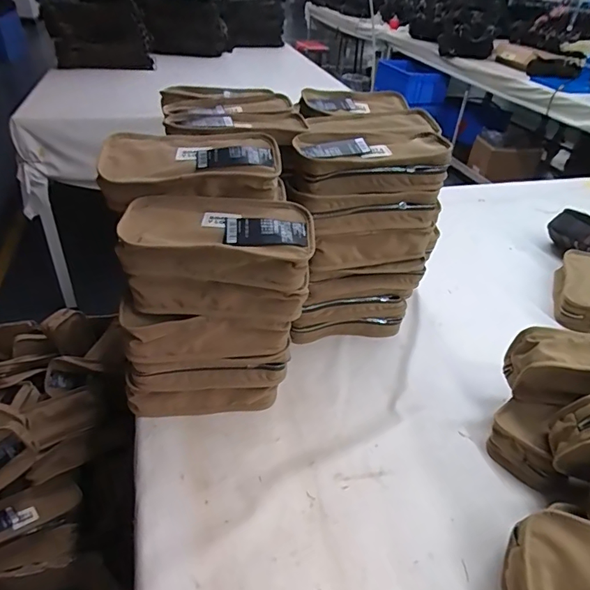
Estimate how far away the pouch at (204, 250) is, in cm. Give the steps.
Edges: (117, 227), (315, 250)
Real span ≈ 21.1 cm
Apparent span = √((315 - 117)² + (250 - 227)²) = 199 px
Focal length ≈ 450 px
Depth = focal length × real span / apparent span = 450 × 21.1 / 199 = 47.7 cm
